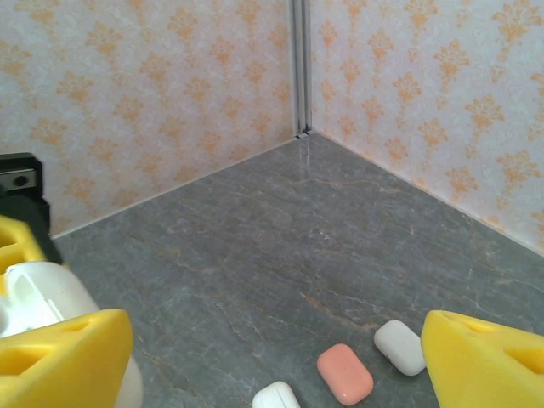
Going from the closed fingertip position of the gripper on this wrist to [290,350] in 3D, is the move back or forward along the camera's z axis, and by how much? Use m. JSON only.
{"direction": "forward", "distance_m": 0.304}

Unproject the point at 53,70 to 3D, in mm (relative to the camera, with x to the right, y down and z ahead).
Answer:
(-367, -218, 546)

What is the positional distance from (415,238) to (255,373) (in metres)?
0.314

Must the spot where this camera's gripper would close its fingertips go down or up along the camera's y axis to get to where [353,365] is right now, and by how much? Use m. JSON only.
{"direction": "down", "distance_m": 0.143}

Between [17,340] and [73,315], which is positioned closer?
[17,340]

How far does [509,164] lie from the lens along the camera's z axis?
490 millimetres

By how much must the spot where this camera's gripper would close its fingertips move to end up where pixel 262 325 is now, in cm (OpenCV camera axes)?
(-1.7, 12.5, 33.3)

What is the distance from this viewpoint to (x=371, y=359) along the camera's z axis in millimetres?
380

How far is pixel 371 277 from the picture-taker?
0.470m

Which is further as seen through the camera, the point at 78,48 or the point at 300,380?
the point at 78,48

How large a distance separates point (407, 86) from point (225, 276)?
0.453m

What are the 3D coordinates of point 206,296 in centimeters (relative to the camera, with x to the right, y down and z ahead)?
(-9.8, 13.5, 47.1)

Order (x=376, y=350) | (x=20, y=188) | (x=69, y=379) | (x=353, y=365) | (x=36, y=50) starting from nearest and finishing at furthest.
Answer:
(x=69, y=379) < (x=20, y=188) < (x=353, y=365) < (x=376, y=350) < (x=36, y=50)

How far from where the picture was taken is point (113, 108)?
625 millimetres

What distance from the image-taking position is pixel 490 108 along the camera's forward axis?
1.584 ft

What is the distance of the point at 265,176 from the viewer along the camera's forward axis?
0.693 meters

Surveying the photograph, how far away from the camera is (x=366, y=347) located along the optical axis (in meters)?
0.393

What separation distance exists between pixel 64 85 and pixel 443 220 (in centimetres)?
68.1

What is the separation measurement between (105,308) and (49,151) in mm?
324

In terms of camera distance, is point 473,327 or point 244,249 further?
point 244,249

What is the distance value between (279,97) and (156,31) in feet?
1.047

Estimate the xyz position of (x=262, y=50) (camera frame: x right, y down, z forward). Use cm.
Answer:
(-2.9, -33.5, 73.6)

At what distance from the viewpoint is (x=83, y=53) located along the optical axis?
558 millimetres

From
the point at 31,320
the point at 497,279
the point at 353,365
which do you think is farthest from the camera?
the point at 497,279

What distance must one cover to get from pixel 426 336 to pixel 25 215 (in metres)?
0.157

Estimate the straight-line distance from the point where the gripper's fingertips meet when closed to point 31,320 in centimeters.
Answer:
7.3

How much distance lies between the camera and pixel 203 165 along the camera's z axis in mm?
795
